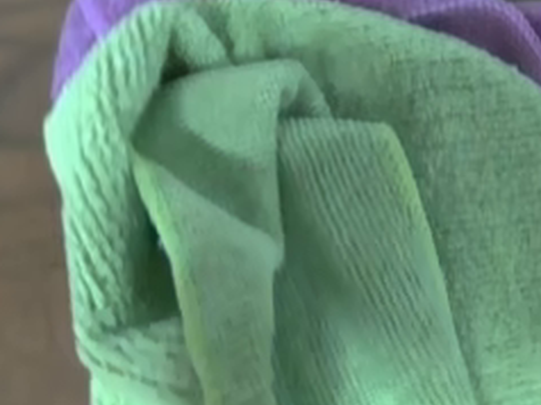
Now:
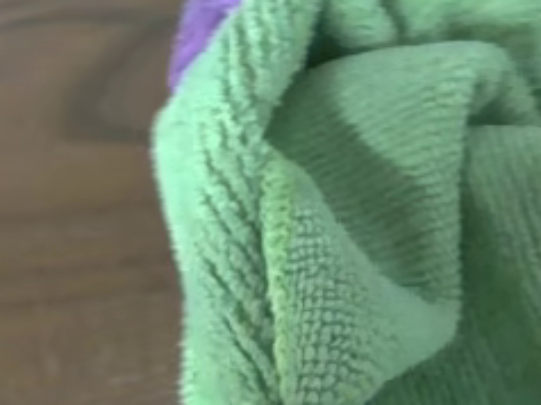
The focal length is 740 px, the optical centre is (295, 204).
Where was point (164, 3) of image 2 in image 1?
[45, 29]
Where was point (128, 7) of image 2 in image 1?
[13, 33]
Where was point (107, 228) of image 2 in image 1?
[7, 219]
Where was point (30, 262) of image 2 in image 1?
out of view
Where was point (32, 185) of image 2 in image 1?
out of view
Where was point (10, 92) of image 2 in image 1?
out of view
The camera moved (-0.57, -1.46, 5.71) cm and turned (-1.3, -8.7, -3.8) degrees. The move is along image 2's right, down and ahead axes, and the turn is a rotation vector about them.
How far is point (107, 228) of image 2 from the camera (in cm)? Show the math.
Same point in image 1: (7, 219)
Lens distortion: small
Without the rotation = (7, 219) rotated by (1.3, 8.7, 3.8) degrees = (130, 187)
Shift in y = 187 - 228 = -41 px
Pixels from centre = 187 - 204 = -17 px
Depth = (focal length * move down - pixels from centre * move ahead) / shift = (740 * (-1.46) - (-17) * 5.71) / (-41) = (-1080.4 - (-97.07)) / (-41) = -983.33 / (-41) = 24.0 cm
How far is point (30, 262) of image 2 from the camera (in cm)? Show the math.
Same point in image 1: out of view, so can't triangulate
Estimated depth: about 24.3 cm
